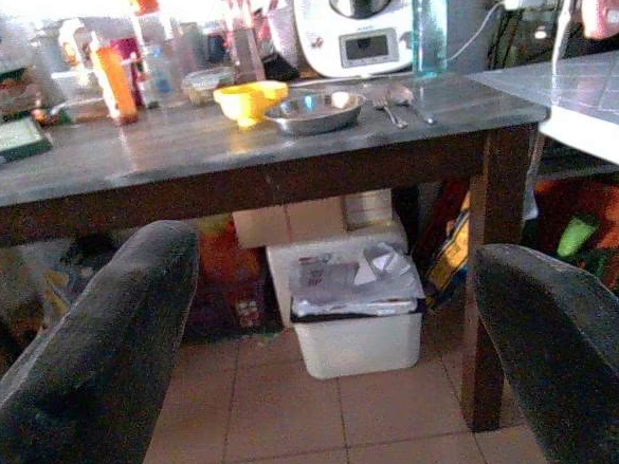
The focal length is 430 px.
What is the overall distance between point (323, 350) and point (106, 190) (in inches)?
26.65

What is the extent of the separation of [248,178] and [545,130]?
422 mm

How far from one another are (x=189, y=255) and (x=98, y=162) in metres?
0.652

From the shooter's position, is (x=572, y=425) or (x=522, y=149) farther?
(x=522, y=149)

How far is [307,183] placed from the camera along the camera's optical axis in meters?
0.632

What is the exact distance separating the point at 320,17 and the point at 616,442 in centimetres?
102.2

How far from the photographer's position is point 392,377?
111.7 centimetres

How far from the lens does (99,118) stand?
0.996m

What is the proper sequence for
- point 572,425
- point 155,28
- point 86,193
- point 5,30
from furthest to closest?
point 5,30
point 155,28
point 86,193
point 572,425

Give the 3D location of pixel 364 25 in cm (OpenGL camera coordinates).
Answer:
(12.0, 45.2, -92.6)

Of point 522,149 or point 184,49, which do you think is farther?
point 184,49

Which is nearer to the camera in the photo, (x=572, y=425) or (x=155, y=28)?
(x=572, y=425)

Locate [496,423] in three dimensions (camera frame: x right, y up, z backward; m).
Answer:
(0.409, -0.418, -0.942)

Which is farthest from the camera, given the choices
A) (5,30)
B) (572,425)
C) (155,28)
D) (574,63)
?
(5,30)

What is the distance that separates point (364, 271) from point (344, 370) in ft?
0.916

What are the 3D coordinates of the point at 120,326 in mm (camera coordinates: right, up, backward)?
(-29, -14, -65)

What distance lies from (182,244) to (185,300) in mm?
13

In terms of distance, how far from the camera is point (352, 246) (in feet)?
3.750

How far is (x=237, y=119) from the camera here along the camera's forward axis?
28.27 inches

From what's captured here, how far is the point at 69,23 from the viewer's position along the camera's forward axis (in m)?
1.027

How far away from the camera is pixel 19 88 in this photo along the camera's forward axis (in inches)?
41.59

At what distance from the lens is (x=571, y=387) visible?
0.068 metres

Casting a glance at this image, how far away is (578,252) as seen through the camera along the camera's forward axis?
3.426 feet
